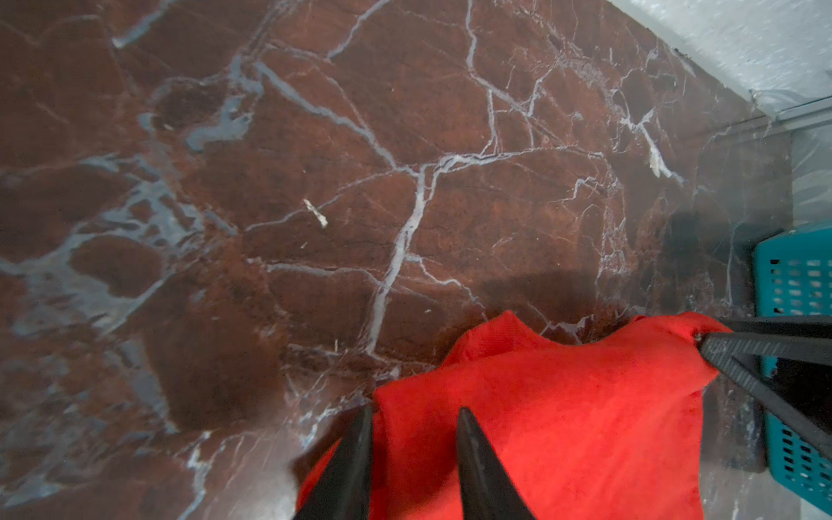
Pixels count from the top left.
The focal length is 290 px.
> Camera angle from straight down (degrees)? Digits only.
28
